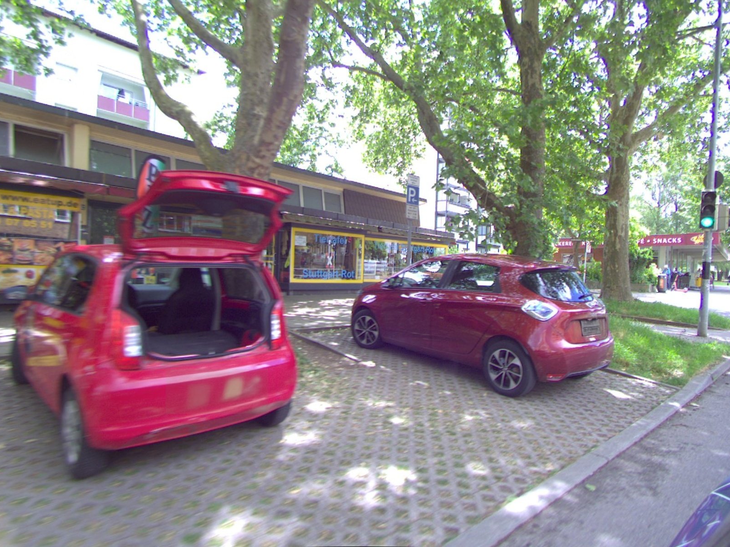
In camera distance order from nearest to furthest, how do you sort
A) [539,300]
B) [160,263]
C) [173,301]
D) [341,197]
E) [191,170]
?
[191,170], [160,263], [173,301], [539,300], [341,197]

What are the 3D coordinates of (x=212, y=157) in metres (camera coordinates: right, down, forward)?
(-2.18, -1.59, 6.47)

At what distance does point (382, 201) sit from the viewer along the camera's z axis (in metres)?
18.6

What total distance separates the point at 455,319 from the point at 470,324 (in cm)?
21

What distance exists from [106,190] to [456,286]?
8.03m

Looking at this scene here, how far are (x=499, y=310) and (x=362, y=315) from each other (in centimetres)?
253

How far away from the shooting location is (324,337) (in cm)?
774

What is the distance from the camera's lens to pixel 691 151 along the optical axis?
71.0 feet

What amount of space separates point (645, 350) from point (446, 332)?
11.0ft

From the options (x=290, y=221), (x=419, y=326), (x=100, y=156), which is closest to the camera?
(x=419, y=326)

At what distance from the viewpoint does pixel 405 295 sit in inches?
254

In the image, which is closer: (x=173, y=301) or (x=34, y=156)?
(x=173, y=301)

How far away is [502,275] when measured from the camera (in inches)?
213

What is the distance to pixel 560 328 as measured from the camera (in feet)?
16.1

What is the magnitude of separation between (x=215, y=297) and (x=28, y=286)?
70.5 inches

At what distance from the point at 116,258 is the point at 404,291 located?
13.7ft

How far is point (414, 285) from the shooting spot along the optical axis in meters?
6.59

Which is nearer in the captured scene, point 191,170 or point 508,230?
point 191,170

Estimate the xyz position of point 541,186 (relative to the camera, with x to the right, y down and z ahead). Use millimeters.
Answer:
(3534, -1673, 9059)

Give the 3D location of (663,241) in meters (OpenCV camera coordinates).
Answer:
(20.22, -2.09, 30.74)

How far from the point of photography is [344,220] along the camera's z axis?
1465 centimetres

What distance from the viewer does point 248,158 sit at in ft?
19.9

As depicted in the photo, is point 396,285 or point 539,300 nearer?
point 539,300
